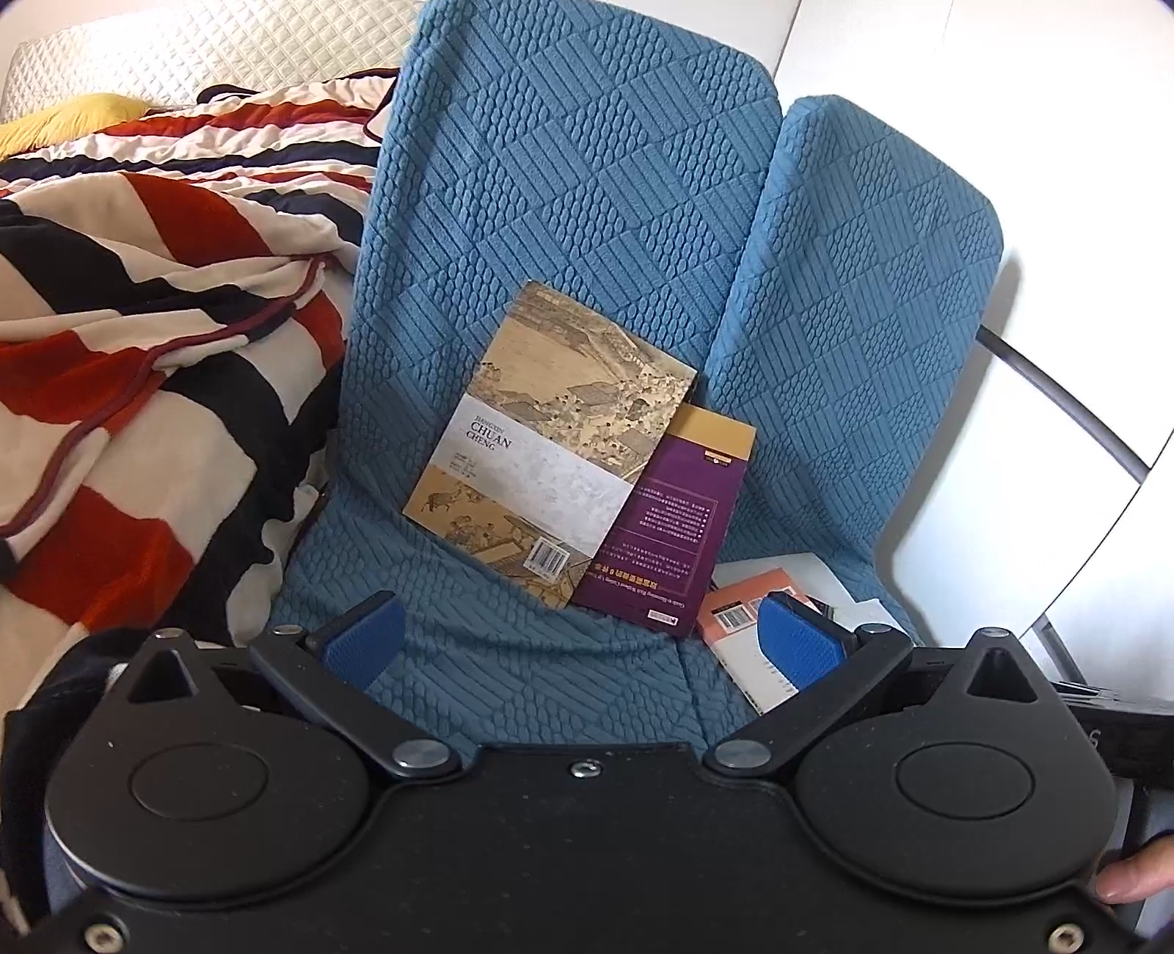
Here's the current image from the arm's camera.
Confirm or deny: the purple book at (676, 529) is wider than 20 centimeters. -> no
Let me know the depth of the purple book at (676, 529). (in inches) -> 19.8 inches
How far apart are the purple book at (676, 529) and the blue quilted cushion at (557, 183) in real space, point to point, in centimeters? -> 33.9 centimeters
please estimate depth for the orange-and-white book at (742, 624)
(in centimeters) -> 52.7 centimeters
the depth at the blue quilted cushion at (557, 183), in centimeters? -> 45.2 centimeters
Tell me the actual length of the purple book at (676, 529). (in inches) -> 8.4 inches
